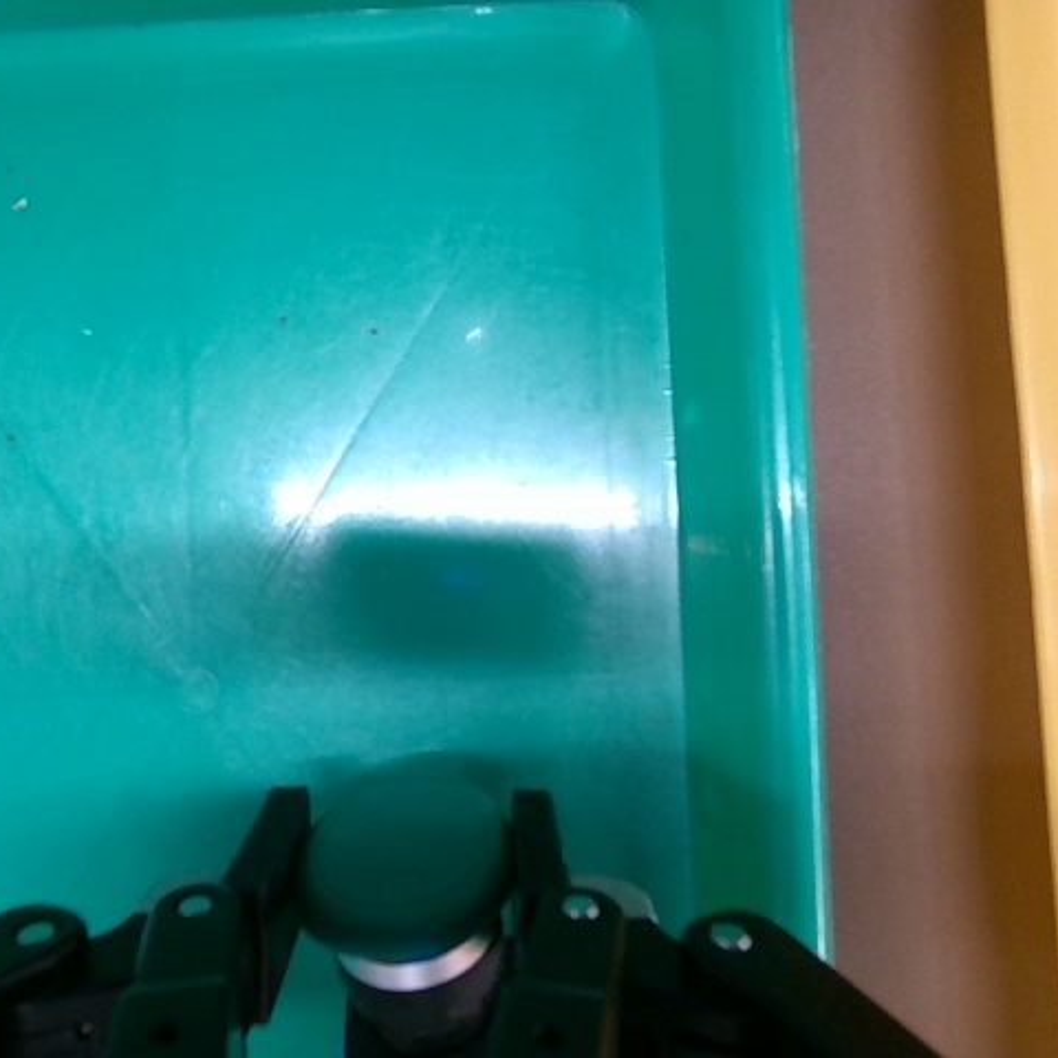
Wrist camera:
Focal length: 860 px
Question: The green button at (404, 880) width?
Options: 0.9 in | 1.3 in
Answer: 1.3 in

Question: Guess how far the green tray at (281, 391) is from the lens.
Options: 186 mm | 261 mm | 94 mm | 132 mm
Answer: 186 mm

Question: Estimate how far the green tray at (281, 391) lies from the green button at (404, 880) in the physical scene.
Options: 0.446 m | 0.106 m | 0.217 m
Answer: 0.106 m

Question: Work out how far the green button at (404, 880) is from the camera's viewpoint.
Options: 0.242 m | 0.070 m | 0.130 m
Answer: 0.130 m

